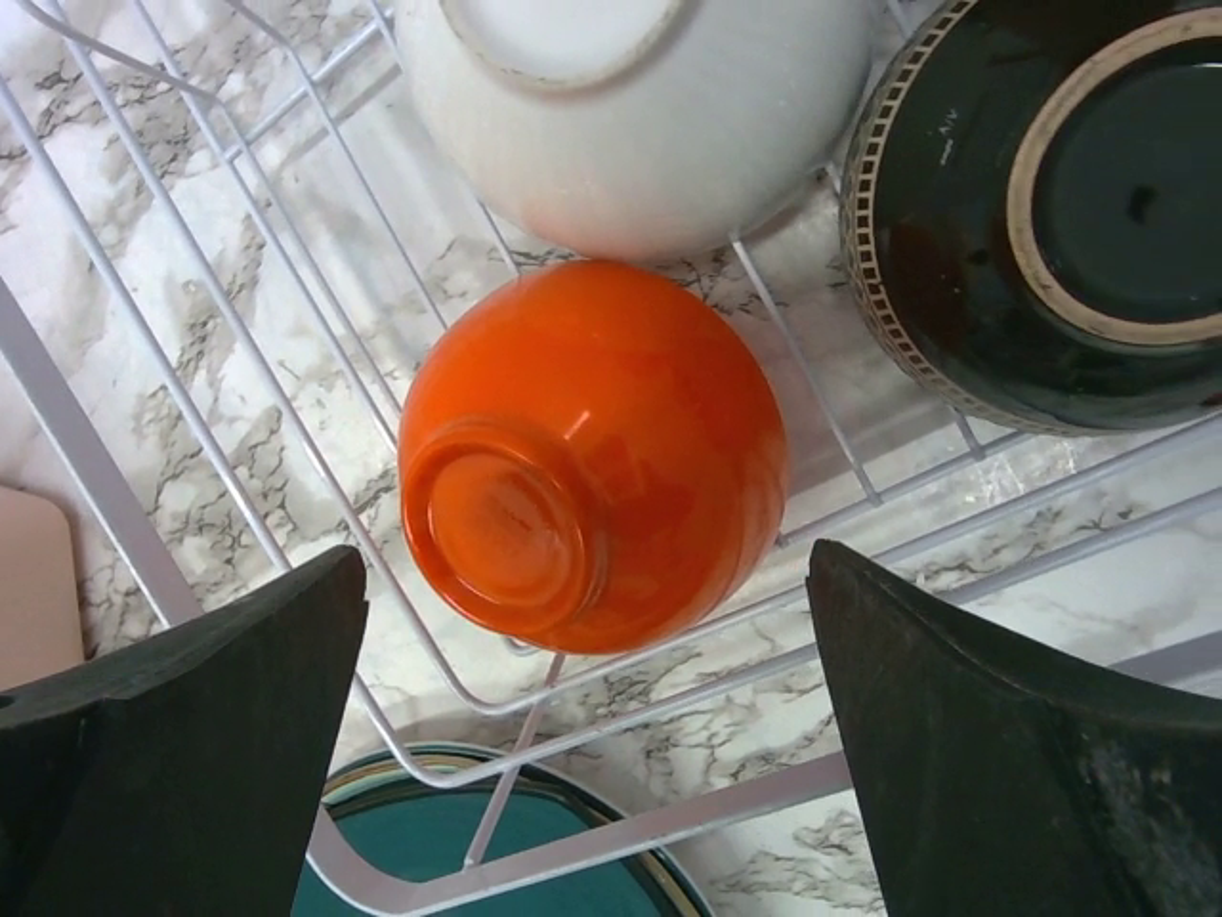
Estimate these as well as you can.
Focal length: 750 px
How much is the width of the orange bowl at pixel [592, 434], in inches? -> Looks like 3.8 in.
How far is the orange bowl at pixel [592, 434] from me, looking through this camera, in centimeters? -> The orange bowl at pixel [592, 434] sits about 16.4 cm away.
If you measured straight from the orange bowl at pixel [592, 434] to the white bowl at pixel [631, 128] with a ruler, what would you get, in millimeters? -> Straight line: 63 mm.
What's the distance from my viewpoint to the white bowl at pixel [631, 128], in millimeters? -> About 149 mm from the camera.
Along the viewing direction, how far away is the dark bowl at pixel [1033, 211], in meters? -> It's about 0.131 m away.
